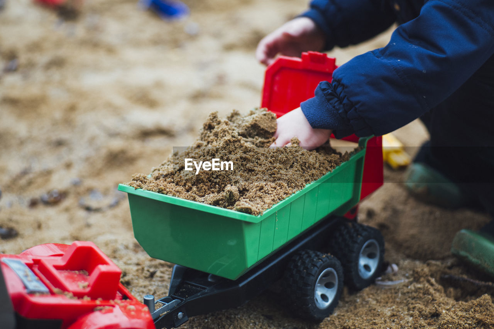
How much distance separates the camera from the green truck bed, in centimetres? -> approx. 61.4 cm
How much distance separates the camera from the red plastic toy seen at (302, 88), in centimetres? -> approx. 80.4 cm
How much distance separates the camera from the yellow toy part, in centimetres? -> approx. 109.6 cm
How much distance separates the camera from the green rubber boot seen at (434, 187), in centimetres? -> approx. 97.1 cm
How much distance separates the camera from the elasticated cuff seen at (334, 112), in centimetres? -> approx. 68.4 cm
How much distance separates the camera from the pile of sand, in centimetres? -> approx. 68.9 cm
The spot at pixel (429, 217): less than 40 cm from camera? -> nope
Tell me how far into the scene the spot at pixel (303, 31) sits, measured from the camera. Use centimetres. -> approx. 90.8 cm
